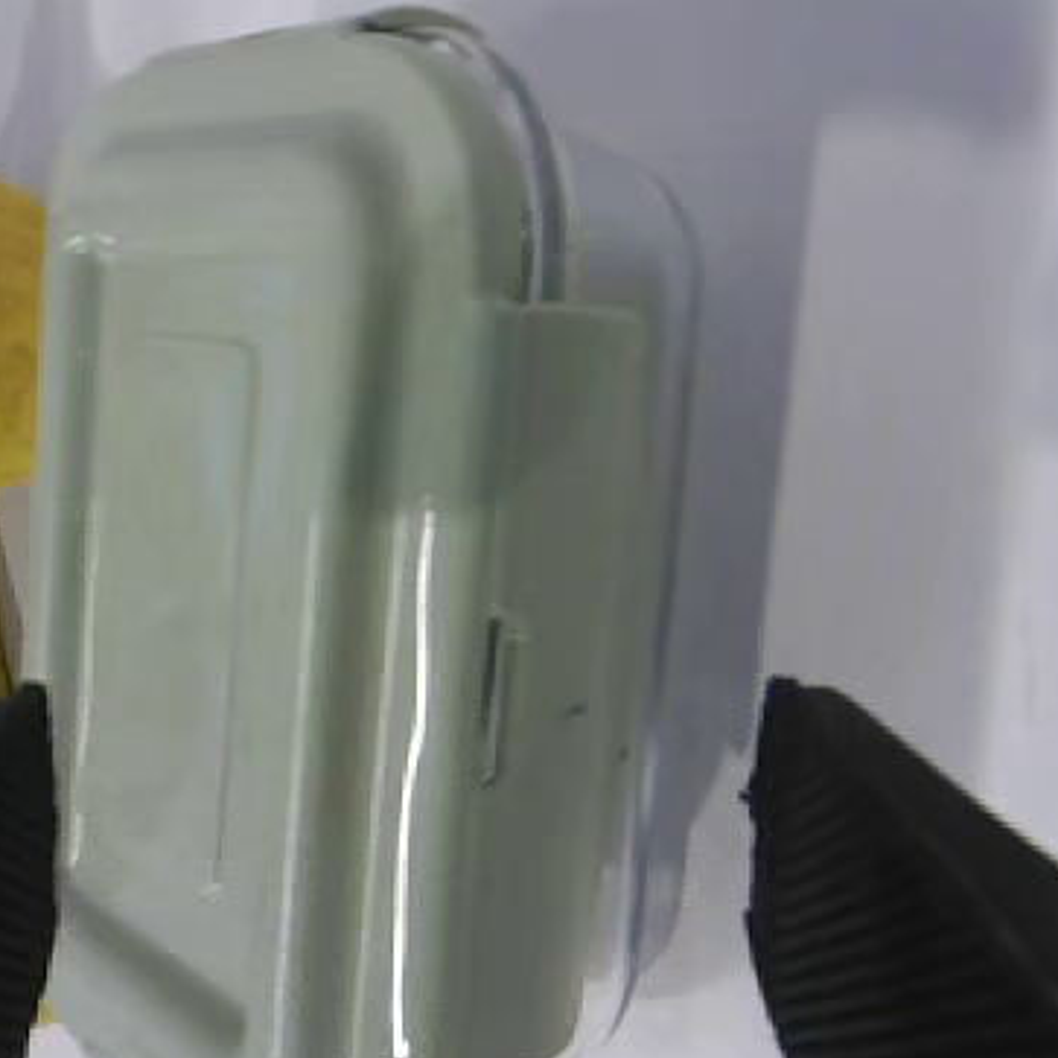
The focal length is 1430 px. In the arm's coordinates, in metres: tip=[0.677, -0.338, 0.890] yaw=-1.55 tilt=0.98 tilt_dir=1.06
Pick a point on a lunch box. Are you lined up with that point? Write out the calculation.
Lunch box: at (319, 625)
Where the gripper would land, going straight down: (898, 693)
Gap right in the picture: about -0.033 m
Gap up in the picture: about 0.010 m
Picture right, in the arm's axes = (cos(yaw), sin(yaw)) = (cos(-1.55), sin(-1.55)) = (0.021, -1.000)
Picture up, in the arm's axes = (-sin(yaw), cos(yaw)) = (1.000, 0.021)
Move = gap right * picture right + gap up * picture up = -0.033 * (0.021, -1.000) + 0.010 * (1.000, 0.021) = (0.009, 0.033) m
Goal = tip + move = (0.677, -0.338) + (0.009, 0.033) = (0.686, -0.305) m
Length of the move = sqrt(0.009^2 + 0.033^2) = 0.034 m
Lined up (within 0.02 m)? 0.034 >= 0.02, so no
